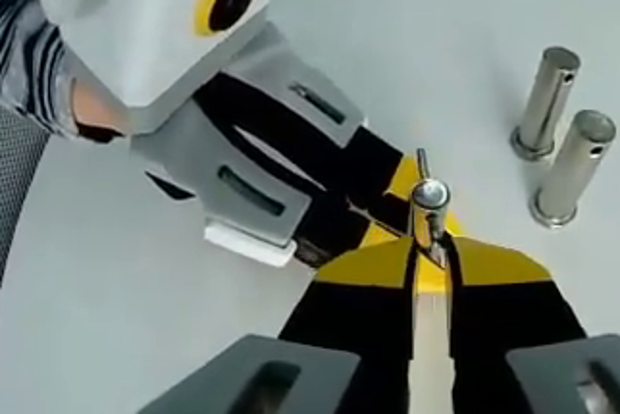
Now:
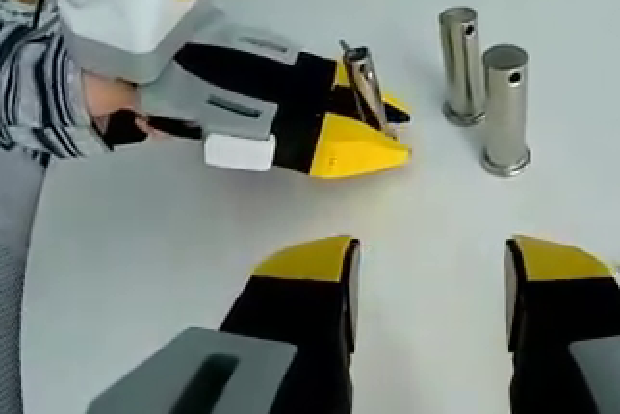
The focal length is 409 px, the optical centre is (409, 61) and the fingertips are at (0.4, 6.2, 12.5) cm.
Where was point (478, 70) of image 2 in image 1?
[563, 121]
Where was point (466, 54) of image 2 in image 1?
[556, 98]
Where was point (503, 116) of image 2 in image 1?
[570, 175]
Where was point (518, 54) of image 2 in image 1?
[608, 127]
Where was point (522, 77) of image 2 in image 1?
[603, 151]
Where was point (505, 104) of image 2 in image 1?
[576, 167]
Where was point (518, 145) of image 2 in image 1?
[570, 203]
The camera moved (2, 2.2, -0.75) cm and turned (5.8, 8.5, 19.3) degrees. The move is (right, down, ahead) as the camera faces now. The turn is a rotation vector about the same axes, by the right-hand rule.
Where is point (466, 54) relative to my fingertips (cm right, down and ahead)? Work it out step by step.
Same point in image 1: (556, 98)
Lens distortion: small
With the camera's turn undone = (556, 98) rotated by (-5.8, -8.5, -19.3) degrees = (503, 98)
Shift in y = 98 - 54 = 44 px
Pixels from centre = 98 - 61 = 37 px
Depth = (focal length · move down - pixels from centre · move ahead) / shift = (409 · 2.2 - 37 · (-0.75)) / 44 = (899.8 - (-27.75)) / 44 = 927.55 / 44 = 21.1 cm
Right of the camera = (x - centre x) · depth / focal length = (466 - 409) · 21.1 / 409 = 2.9 cm
Down from the camera = (y - centre y) · depth / focal length = (54 - 61) · 21.1 / 409 = -0.4 cm
Offset = (right, down, depth) - fingertips = (2.9, -0.4, 21.1) - (0.4, 6.2, 12.5) = (2.5, -6.6, 8.6) cm
Between the fingers? no
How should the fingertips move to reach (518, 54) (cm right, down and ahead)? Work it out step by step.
Same point in image 1: (608, 127)
Lens distortion: large, but it has little effect on this depth
With the camera's turn undone = (608, 127) rotated by (-5.8, -8.5, -19.3) degrees = (557, 107)
Shift in y = 107 - 54 = 53 px
Pixels from centre = 107 - 61 = 46 px
Depth = (focal length · move down - pixels from centre · move ahead) / shift = (409 · 2.2 - 46 · (-0.75)) / 53 = (899.8 - (-34.5)) / 53 = 934.3 / 53 = 17.6 cm
Right of the camera = (x - centre x) · depth / focal length = (518 - 409) · 17.6 / 409 = 4.7 cm
Down from the camera = (y - centre y) · depth / focal length = (54 - 61) · 17.6 / 409 = -0.3 cm
Offset = (right, down, depth) - fingertips = (4.7, -0.3, 17.6) - (0.4, 6.2, 12.5) = (4.3, -6.5, 5.1) cm
Between the fingers? no
